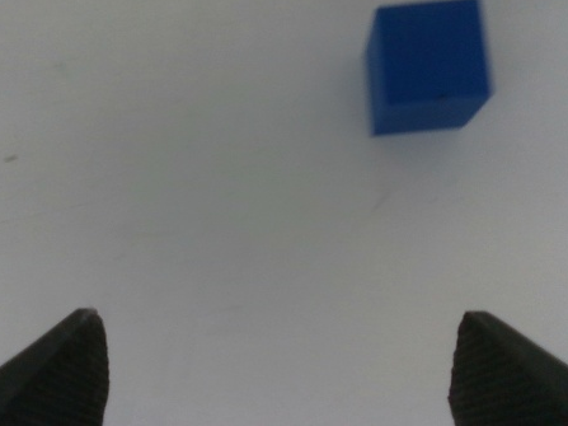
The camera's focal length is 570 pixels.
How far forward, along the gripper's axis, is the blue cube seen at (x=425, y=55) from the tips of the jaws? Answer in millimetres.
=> 185 mm
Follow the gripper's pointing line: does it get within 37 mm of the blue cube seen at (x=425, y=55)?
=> no
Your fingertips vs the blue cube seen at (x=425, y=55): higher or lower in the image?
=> lower
